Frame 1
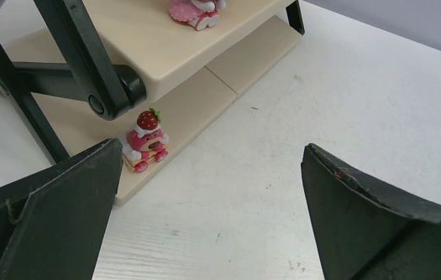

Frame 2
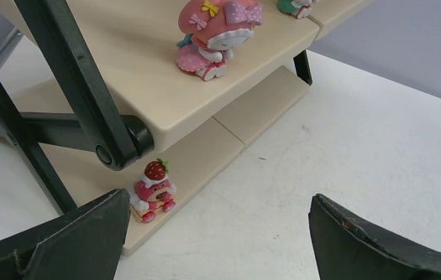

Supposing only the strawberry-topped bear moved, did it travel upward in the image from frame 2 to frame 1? yes
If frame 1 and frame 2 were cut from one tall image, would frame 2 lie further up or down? up
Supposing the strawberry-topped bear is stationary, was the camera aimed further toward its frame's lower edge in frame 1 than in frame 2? yes
